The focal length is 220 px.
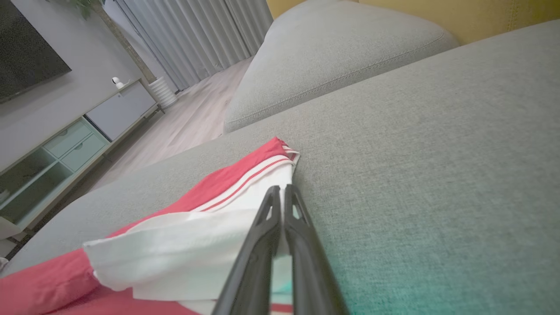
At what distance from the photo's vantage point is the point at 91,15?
8.050 feet

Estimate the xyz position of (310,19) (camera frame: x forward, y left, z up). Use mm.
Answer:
(954, -134, 699)

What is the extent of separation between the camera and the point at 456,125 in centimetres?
15.6

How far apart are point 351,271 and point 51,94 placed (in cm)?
294.3

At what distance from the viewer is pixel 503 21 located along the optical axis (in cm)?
33.1

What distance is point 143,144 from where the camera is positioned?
2143mm

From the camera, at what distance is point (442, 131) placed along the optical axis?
0.157 metres

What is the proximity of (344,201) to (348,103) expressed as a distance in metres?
0.152

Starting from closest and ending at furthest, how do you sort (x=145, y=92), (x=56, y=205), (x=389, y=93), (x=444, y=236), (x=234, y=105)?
(x=444, y=236)
(x=389, y=93)
(x=234, y=105)
(x=56, y=205)
(x=145, y=92)

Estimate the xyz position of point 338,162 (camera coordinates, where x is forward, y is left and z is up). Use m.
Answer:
(0.177, -0.048, 0.010)

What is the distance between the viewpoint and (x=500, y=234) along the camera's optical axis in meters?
0.099

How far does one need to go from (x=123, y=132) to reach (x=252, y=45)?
2.177m

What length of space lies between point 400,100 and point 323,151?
0.097 meters

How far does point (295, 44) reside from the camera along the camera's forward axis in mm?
683

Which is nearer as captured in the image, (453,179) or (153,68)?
(453,179)

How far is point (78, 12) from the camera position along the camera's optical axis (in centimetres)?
231.6

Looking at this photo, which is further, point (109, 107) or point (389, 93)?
point (109, 107)

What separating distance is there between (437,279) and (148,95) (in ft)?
10.753

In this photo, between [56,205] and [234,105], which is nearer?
[234,105]

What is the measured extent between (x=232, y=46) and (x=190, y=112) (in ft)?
5.450

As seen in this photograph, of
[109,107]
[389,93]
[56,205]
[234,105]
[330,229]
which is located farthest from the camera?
[109,107]

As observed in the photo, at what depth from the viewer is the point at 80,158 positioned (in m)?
1.782

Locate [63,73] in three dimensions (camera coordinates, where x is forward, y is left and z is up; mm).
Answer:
(2003, 2122, 997)
